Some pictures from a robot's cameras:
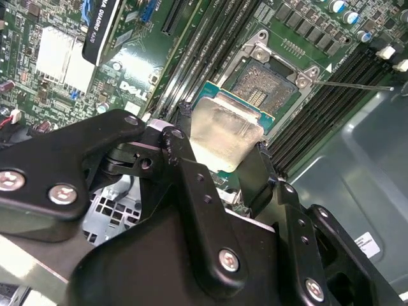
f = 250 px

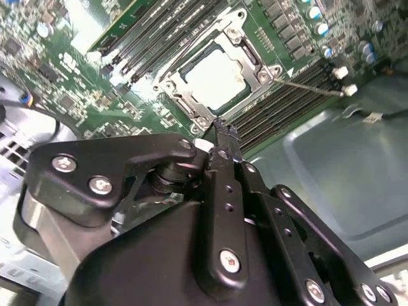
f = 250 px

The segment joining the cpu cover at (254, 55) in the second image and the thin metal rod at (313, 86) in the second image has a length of 6.4 centimetres.
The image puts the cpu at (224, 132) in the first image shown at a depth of 14.5 centimetres.
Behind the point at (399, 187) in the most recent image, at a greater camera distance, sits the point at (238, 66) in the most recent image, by 5.8 centimetres.
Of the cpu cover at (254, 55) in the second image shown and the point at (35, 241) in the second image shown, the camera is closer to the point at (35, 241) in the second image shown.
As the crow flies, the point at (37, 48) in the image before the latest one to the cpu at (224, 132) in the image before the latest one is 18.3 centimetres.
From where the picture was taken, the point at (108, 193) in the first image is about 32.3 centimetres away.
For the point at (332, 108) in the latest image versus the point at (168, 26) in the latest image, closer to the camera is the point at (168, 26) in the latest image.
